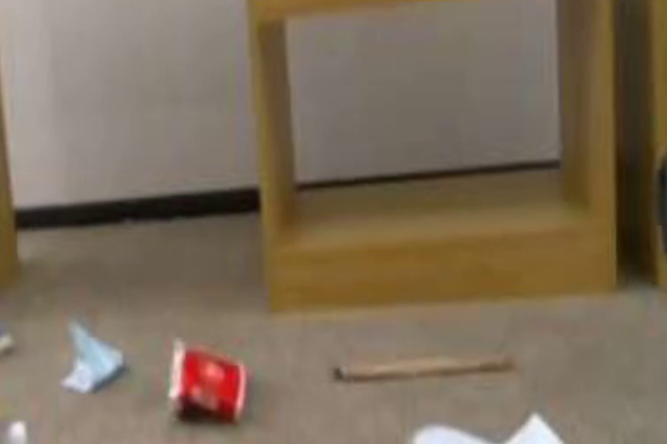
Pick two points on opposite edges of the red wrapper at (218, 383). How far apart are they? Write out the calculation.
True size ≈ 11.1 cm
Edge pixels: (170, 378), (248, 387)
Size in pixels = √((248 − 170)² + (387 − 378)²) = 79 px
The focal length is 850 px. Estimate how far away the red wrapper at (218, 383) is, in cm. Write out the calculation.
Distance from the camera = focal length × true size ÷ size in pixels = 850 × 11.1 ÷ 79 = 119.4 cm
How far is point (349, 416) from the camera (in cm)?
113.4
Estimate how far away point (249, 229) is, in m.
1.982
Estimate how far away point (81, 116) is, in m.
2.210
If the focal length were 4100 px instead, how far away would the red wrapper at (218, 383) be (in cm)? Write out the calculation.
Distance from the camera = focal length × true size ÷ size in pixels = 4100 × 11.1 ÷ 79 = 576.1 cm
